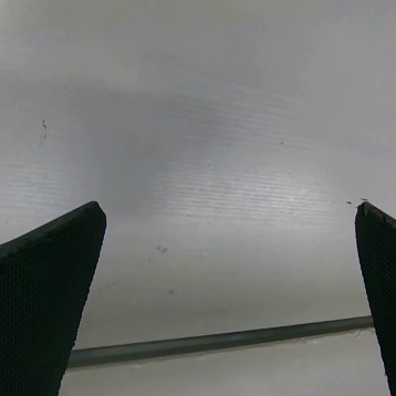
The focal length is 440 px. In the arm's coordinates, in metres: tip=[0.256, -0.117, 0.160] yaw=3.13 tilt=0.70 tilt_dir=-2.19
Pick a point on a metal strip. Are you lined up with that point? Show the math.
Metal strip: at (224, 341)
Where the gripper would land if it went straight down: (134, 115)
Offset right in the image ≈ 0.060 m
Offset up in the image ≈ -0.204 m
Image right, in the arm's axes = (cos(yaw), sin(yaw)) = (cos(3.13), sin(3.13)) = (-1.000, 0.012)
Image up, in the arm's axes = (-sin(yaw), cos(yaw)) = (-0.012, -1.000)
Move = offset right * image right + offset up * image up = 0.060 * (-1.000, 0.012) + (-0.204) * (-0.012, -1.000) = (-0.058, 0.205) m
New position = tip + move = (0.256, -0.117) + (-0.058, 0.205) = (0.198, 0.088) m
Length of the move = sqrt((-0.058)^2 + 0.205^2) = 0.213 m
Lined up (within 0.02 m)? 0.213 >= 0.02, so no
